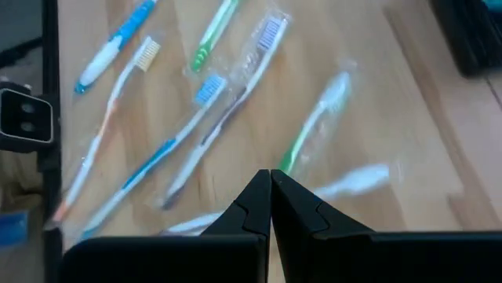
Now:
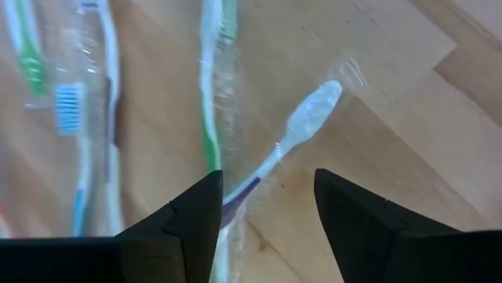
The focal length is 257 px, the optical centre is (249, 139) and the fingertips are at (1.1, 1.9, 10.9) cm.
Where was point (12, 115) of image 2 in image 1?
[162, 71]
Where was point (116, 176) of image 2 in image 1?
[208, 144]
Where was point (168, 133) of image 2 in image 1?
[261, 139]
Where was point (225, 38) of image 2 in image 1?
[334, 111]
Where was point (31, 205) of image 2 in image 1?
[127, 128]
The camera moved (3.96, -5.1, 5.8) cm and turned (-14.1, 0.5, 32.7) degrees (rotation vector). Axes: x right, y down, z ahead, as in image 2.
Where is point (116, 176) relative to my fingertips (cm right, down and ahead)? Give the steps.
Match in image 1: (208, 144)
Lens distortion: small
Without the rotation = (208, 144) rotated by (14.1, -0.5, -32.7) degrees = (197, 106)
Disparity in x = 197 − 116 = 81 px
Pixels from centre = 197 − 249 = -52 px
Depth = (focal length × move right − pixels from centre × move ahead) ÷ disparity = (257 × 3.96 − (-52) × 5.8) ÷ 81 = (1017.72 − (-301.6)) ÷ 81 = 1319.32 ÷ 81 = 16.3 cm
Right of the camera = (x − centre x) × depth ÷ focal length = (116 − 249) × 16.3 ÷ 257 = -8.4 cm
Down from the camera = (y − centre y) × depth ÷ focal length = (176 − 139) × 16.3 ÷ 257 = 2.3 cm
From the fingertips = (right, down, depth) − fingertips = (-8.4, 2.3, 16.3) − (1.1, 1.9, 10.9) = (-9.5, 0.4, 5.4) cm
Between the fingers? no
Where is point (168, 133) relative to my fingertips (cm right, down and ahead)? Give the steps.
Match in image 1: (261, 139)
Lens distortion: small
Without the rotation = (261, 139) rotated by (14.1, -0.5, -32.7) degrees = (239, 72)
Disparity in x = 239 − 168 = 71 px
Pixels from centre = 239 − 249 = -10 px
Depth = (focal length × move right − pixels from centre × move ahead) ÷ disparity = (257 × 3.96 − (-10) × 5.8) ÷ 71 = (1017.72 − (-58)) ÷ 71 = 1075.72 ÷ 71 = 15.2 cm
Right of the camera = (x − centre x) × depth ÷ focal length = (168 − 249) × 15.2 ÷ 257 = -4.8 cm
Down from the camera = (y − centre y) × depth ÷ focal length = (133 − 139) × 15.2 ÷ 257 = -0.4 cm
From the fingertips = (right, down, depth) − fingertips = (-4.8, -0.4, 15.2) − (1.1, 1.9, 10.9) = (-5.9, -2.3, 4.3) cm
Between the fingers? no
